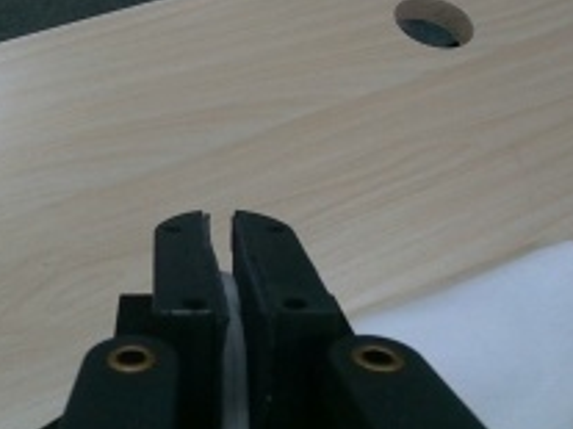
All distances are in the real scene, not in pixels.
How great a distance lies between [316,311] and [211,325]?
0.01m

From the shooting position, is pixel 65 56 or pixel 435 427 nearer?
pixel 435 427

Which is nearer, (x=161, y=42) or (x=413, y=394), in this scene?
(x=413, y=394)

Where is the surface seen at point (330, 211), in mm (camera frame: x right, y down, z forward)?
(20, -1, 303)

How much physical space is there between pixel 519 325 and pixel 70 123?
233 millimetres

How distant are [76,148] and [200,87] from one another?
0.08 metres

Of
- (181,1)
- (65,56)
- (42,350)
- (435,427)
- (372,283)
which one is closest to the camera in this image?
(435,427)

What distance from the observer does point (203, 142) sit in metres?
0.31

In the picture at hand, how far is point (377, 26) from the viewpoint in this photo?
0.39 m

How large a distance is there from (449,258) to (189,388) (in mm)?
239

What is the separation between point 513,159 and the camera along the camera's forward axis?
34.8 cm

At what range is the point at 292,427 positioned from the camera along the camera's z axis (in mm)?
81

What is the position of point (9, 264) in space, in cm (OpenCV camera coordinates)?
(-12.2, 2.2, 24.9)

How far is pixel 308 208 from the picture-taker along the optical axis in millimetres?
302

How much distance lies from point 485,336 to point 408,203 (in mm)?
73

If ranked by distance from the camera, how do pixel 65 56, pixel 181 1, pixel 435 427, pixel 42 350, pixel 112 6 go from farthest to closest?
pixel 112 6 > pixel 181 1 > pixel 65 56 > pixel 42 350 > pixel 435 427

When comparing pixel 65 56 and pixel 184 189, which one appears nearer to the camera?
pixel 184 189

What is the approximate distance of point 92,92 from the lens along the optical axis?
1.034 ft

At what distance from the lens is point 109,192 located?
28.1cm

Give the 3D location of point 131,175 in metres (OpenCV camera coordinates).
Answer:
(-0.077, -0.019, 0.289)

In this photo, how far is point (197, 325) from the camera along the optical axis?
7.9 cm

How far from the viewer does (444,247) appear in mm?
305

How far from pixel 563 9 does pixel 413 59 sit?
12.6 cm
